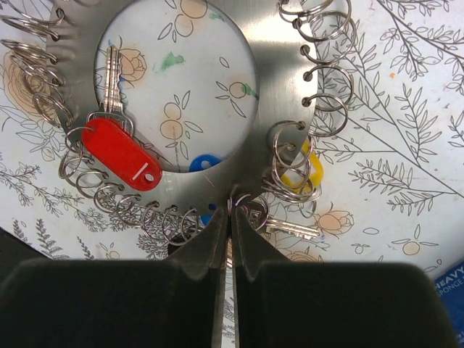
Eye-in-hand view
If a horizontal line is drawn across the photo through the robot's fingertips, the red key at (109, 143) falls above it.
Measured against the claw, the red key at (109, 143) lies left.
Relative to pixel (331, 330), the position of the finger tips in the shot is higher.
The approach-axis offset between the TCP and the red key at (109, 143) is 1.2 inches.
